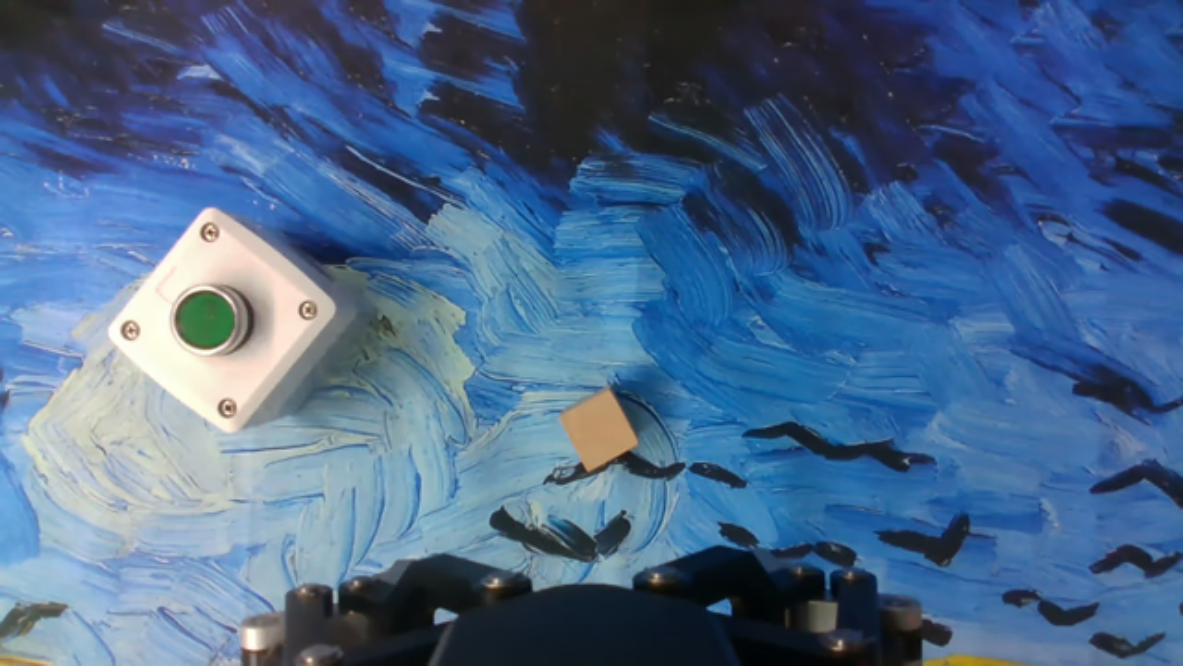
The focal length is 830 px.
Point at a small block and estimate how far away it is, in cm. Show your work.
Position in the image: (597, 426)
Edge pixels: (583, 402), (614, 458)
Span in pixels = √((614 − 583)² + (458 − 402)²) = 64 px
Physical span ≈ 3.0 cm
Distance from the camera = focal length × physical span / span in pixels = 830 × 3.0 / 64 = 38.9 cm
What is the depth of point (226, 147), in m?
0.42
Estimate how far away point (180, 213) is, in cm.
41.7
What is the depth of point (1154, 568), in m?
0.43
